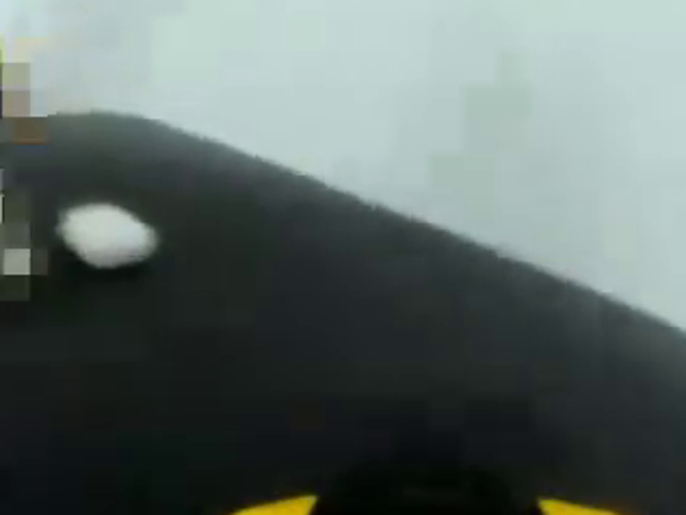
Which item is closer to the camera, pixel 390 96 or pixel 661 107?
pixel 661 107

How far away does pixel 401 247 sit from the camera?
1.346ft

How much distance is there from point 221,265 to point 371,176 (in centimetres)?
35.6

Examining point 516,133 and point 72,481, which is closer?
point 72,481

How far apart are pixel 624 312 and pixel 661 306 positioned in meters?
0.09

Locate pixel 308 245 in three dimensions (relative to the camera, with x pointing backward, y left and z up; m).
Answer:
(-0.348, 0.026, 0.009)

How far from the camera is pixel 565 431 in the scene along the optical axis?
7.45 inches

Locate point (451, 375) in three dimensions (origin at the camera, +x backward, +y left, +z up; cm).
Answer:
(-22.1, -5.4, -5.9)

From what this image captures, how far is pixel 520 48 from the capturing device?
47.7 cm

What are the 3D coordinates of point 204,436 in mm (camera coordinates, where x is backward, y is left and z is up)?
(-143, 49, -59)

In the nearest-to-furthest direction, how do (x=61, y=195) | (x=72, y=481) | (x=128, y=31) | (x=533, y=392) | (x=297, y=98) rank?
(x=72, y=481) → (x=533, y=392) → (x=61, y=195) → (x=297, y=98) → (x=128, y=31)

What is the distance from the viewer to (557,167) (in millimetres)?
488

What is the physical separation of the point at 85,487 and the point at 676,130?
587mm

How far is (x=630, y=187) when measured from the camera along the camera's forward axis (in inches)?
17.74

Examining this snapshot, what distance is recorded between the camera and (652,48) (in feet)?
1.32

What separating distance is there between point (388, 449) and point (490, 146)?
0.45 meters

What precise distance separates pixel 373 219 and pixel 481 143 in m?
0.17

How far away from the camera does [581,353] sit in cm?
28.6

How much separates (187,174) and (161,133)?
0.840ft

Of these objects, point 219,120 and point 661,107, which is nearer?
point 661,107

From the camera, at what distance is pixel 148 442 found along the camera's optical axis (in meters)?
0.13

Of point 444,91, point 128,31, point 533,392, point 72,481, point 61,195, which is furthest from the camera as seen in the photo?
point 128,31

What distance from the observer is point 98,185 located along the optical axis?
1.165 ft
